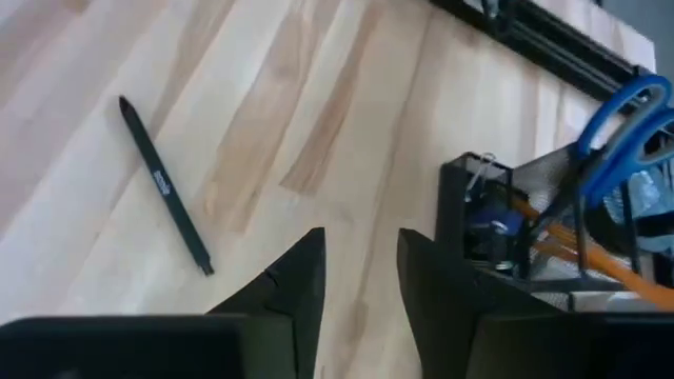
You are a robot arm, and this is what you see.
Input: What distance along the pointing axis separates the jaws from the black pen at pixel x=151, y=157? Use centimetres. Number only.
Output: 13.9
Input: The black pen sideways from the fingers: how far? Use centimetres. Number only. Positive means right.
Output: -14.3
